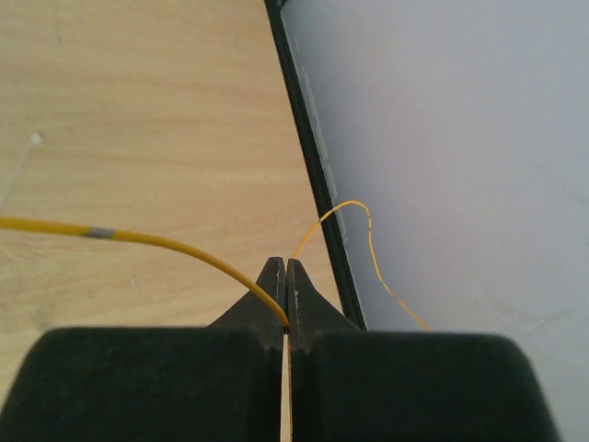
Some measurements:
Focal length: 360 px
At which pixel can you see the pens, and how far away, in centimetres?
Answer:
no pens in view
At which pixel can you see the black frame rail, and how far away, in centimetres?
Answer:
<308, 157>, 52.8 centimeters
